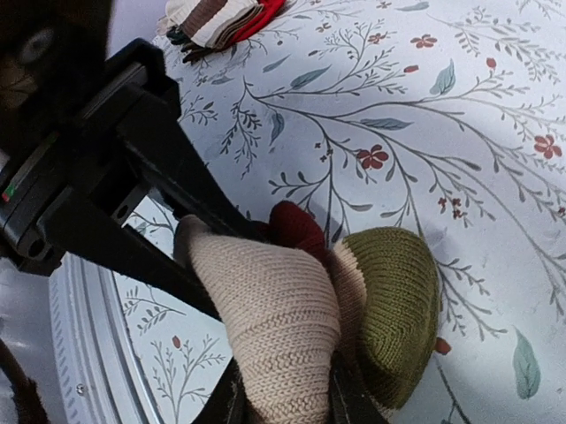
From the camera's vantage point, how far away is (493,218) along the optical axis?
10.2cm

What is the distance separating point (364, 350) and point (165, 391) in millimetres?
125

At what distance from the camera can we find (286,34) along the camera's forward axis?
241 millimetres

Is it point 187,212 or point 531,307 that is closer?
point 531,307

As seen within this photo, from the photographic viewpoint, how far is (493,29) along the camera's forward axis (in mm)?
136

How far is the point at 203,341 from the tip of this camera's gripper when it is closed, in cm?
7.0

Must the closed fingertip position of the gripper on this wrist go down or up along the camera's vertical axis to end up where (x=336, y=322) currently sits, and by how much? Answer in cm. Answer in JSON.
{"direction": "up", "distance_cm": 1.9}

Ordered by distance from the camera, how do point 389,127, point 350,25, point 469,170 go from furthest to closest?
point 350,25 → point 389,127 → point 469,170

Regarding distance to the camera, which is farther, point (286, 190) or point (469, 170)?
point (286, 190)

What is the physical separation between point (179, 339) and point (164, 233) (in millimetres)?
78

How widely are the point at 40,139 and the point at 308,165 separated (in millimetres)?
127

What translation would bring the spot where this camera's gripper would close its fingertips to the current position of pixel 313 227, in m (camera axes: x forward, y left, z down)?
(0.026, -0.010, -0.045)

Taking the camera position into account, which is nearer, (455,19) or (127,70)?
(127,70)

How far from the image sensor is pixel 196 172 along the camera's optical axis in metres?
0.100

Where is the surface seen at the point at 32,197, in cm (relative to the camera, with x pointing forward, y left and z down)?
(7.3, 8.0, -0.4)

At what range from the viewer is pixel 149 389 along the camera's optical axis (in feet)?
0.486

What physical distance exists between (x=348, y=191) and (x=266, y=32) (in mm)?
210

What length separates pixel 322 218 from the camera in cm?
14.3

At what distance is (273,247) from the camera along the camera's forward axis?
88mm

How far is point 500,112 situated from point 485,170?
36 mm

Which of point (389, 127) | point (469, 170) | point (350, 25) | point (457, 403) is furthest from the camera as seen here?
point (350, 25)

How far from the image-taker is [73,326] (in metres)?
0.217

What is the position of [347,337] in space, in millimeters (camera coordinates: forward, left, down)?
(92, -21, 42)

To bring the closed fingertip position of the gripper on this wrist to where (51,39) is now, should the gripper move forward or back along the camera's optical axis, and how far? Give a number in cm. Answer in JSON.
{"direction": "back", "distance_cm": 5.4}

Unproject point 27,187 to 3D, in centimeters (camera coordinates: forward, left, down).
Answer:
(7.3, 8.3, -0.7)

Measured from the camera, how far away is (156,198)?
0.148m

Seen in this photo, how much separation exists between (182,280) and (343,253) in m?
0.056
